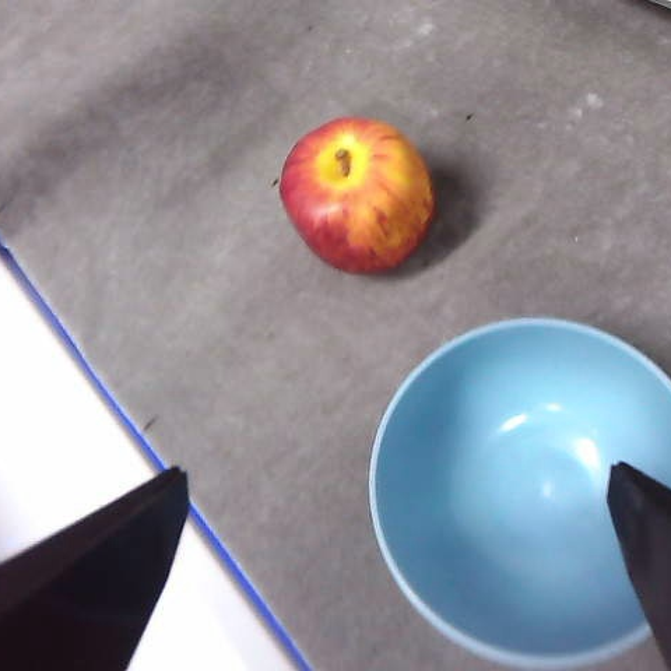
(1) For this image, determine the depth of the bowl at column 541, row 481.
Solution: about 277 millimeters
(2) the apple at column 355, row 195 broader than 40 millimeters
Return a boolean.
Solution: true
(3) How far does the camera sit from the apple at column 355, row 195?
Solution: about 296 millimeters
